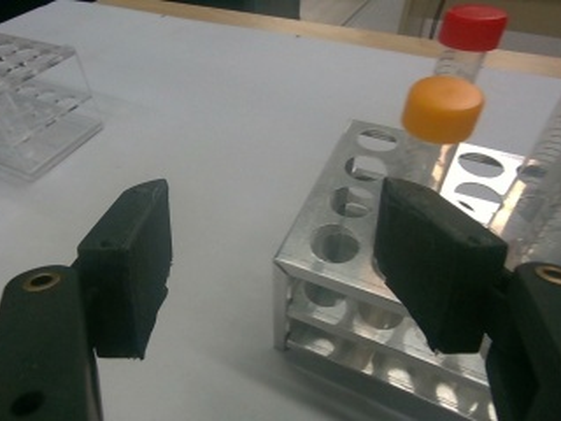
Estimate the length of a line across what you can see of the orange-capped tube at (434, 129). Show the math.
Real size ≈ 1.9 cm
Edges: (401, 117), (464, 140)
Apparent size = √((464 - 401)² + (140 - 117)²) = 67 px
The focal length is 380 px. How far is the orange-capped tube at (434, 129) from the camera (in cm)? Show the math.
Distance = focal length × real size / apparent size = 380 × 1.9 / 67 = 10.8 cm
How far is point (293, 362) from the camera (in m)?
0.185
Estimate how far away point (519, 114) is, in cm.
32.2
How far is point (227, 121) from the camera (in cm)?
33.5
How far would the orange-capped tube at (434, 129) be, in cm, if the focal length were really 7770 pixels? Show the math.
Distance = focal length × real size / apparent size = 7770 × 1.9 / 67 = 220.3 cm
